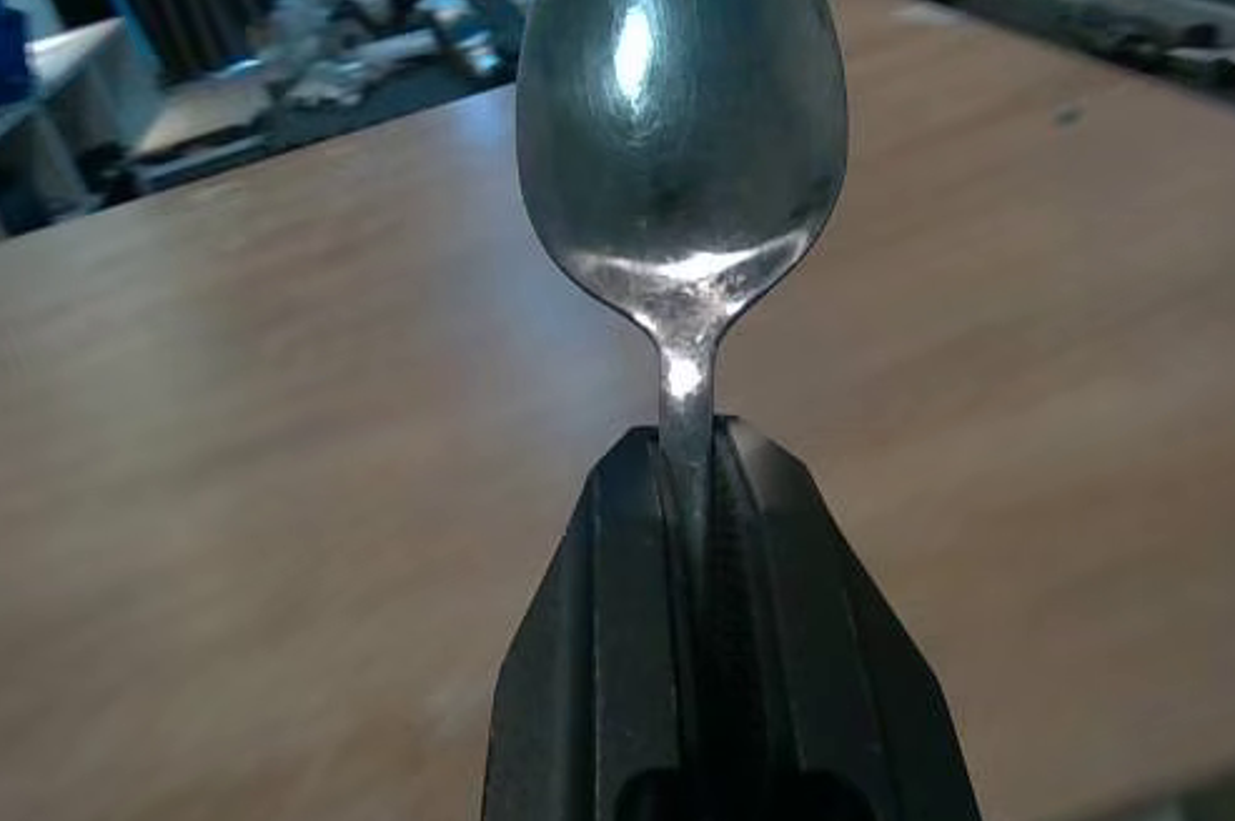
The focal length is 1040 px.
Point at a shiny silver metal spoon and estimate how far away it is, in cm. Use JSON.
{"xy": [680, 86], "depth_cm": 12.1}
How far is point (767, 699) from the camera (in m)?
0.072
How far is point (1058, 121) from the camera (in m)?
0.456
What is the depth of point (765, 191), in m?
0.124
